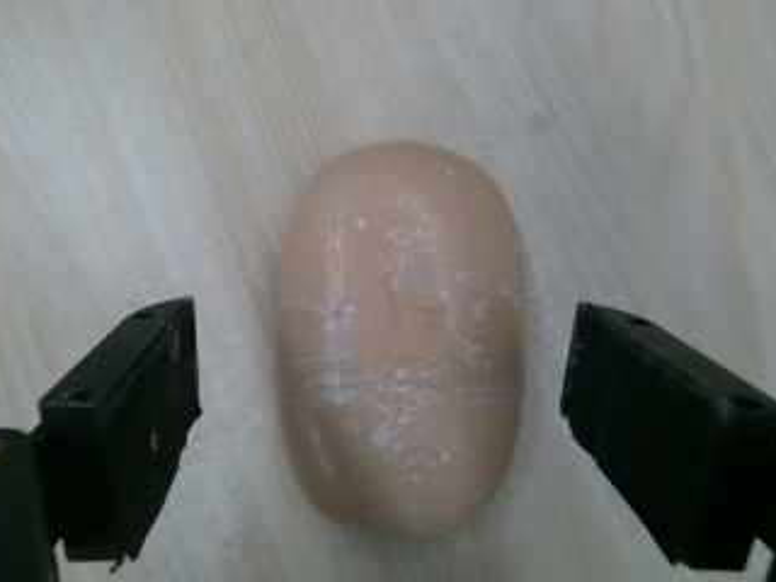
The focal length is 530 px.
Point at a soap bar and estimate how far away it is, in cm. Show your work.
Location: (398, 284)
Opposite edges: (400, 144), (400, 534)
Span in the image = 534 - 144 = 390 px
Real span ~ 9.0 cm
Depth = focal length * real span / span in the image = 530 * 9.0 / 390 = 12.2 cm
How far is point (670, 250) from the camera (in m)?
0.14
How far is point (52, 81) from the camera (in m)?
0.14
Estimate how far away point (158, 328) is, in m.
0.08
